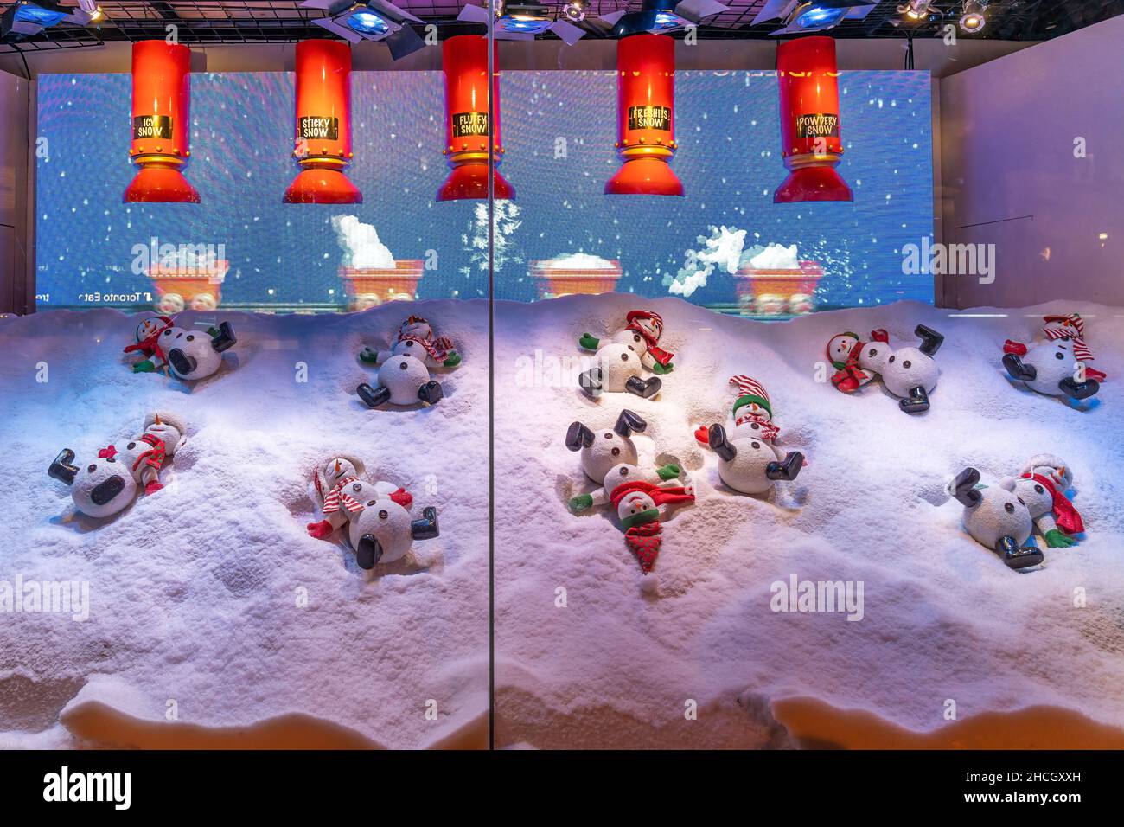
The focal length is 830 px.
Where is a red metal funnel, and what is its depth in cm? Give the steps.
Location: (809, 120)
Edges: (807, 37), (814, 199)
Apparent size = √((814 − 807)² + (199 − 37)²) = 162 px
True size ≈ 43.9 cm
Depth = focal length × true size ÷ apparent size = 830 × 43.9 ÷ 162 = 224.9 cm
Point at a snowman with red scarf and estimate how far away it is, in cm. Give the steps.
Location: (888, 366)
Edges: (827, 355), (940, 374)
Apparent size = √((940 − 827)² + (374 − 355)²) = 115 px
True size ≈ 31.8 cm
Depth = focal length × true size ÷ apparent size = 830 × 31.8 ÷ 115 = 229.5 cm
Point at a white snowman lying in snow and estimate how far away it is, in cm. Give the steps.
Location: (626, 484)
Edges: (580, 422), (659, 550)
Apparent size = √((659 − 580)² + (550 − 422)²) = 150 px
True size ≈ 39.6 cm
Depth = focal length × true size ÷ apparent size = 830 × 39.6 ÷ 150 = 219.1 cm
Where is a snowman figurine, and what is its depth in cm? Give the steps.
Location: (751, 442)
Edges: (734, 376), (763, 493)
Apparent size = √((763 − 734)² + (493 − 376)²) = 121 px
True size ≈ 32.2 cm
Depth = focal length × true size ÷ apparent size = 830 × 32.2 ÷ 121 = 220.9 cm
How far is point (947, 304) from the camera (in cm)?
228.9
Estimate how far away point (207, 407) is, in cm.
225.4
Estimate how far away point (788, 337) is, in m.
2.28
